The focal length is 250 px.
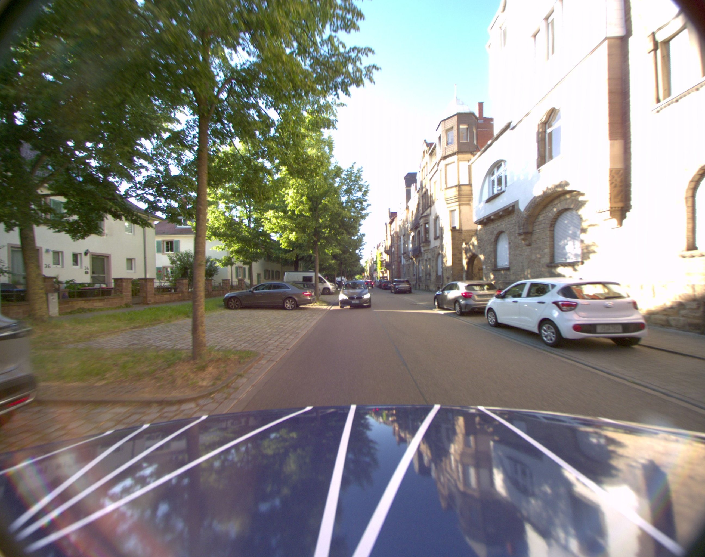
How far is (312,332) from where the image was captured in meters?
8.17

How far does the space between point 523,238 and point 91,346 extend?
1546 centimetres

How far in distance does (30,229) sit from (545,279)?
15.9 m

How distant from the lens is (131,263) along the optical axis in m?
18.0

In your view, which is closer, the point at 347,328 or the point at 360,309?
the point at 347,328

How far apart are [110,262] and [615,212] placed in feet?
82.8

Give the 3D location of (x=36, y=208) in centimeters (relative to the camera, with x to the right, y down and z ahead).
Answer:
(-770, -175, 600)

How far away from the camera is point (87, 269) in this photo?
14775mm

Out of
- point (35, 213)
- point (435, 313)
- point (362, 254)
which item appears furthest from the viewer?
point (362, 254)

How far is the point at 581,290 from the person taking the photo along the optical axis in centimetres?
511

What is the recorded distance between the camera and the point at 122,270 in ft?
55.8

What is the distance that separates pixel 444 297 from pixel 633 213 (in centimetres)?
653

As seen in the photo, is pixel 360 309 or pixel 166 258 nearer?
pixel 360 309

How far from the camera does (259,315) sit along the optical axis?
37.8 feet

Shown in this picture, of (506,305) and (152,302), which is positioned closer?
(506,305)

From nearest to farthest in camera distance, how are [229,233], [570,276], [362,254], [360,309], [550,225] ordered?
[570,276] → [550,225] → [360,309] → [229,233] → [362,254]

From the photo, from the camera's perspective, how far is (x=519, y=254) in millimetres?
12023

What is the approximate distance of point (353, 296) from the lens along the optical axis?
13.7 meters

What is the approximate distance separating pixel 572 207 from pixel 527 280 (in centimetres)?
363

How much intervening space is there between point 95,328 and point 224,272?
19495mm

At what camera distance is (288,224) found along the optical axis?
1405 centimetres

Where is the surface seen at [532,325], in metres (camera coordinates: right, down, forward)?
(4.25, 1.05, 5.87)

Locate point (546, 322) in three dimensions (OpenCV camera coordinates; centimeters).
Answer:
(423, 91, 543)
